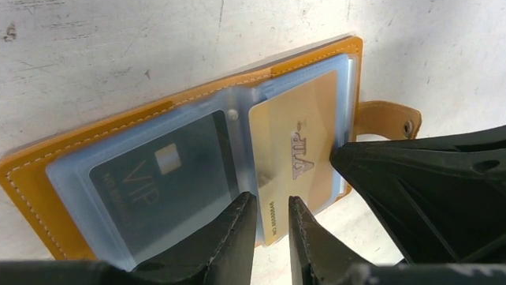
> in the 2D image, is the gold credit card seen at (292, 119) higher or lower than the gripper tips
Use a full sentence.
In the 2D image, the gold credit card seen at (292, 119) appears higher than the gripper tips.
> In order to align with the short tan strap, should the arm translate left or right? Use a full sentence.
Measured against the claw, the short tan strap lies right.
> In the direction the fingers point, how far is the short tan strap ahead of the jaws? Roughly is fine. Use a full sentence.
The fingertips would draw level with the short tan strap after a forward move of 55 millimeters.
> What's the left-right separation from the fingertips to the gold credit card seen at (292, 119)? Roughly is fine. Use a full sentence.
The left-right offset of the gold credit card with respect to the end effector is 9 millimeters right.
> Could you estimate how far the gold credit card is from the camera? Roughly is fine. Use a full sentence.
The distance between the lens and the gold credit card is 157 millimeters.
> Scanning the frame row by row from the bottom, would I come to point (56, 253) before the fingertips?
Yes.
